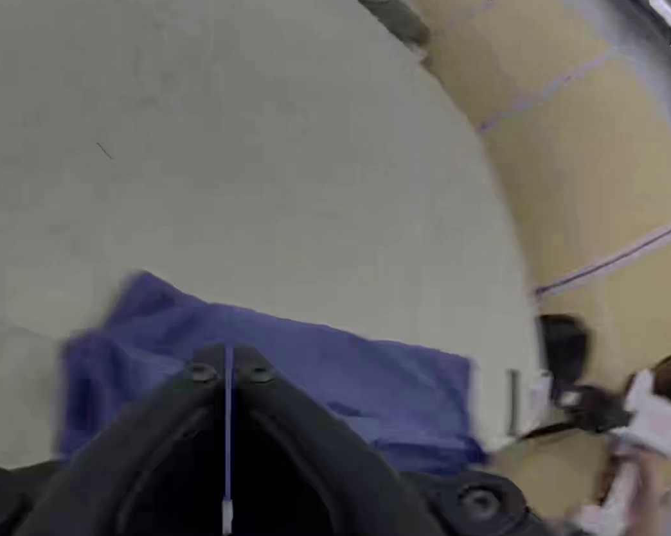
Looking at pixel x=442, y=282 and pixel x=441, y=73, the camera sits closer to pixel x=442, y=282.
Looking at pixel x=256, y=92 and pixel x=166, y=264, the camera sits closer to pixel x=166, y=264.
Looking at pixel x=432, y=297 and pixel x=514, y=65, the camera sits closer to pixel x=432, y=297.
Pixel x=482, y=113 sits 191 cm from the camera.
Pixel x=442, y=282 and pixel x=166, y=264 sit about 57 cm from each other.
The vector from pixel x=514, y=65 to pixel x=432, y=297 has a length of 191 cm.
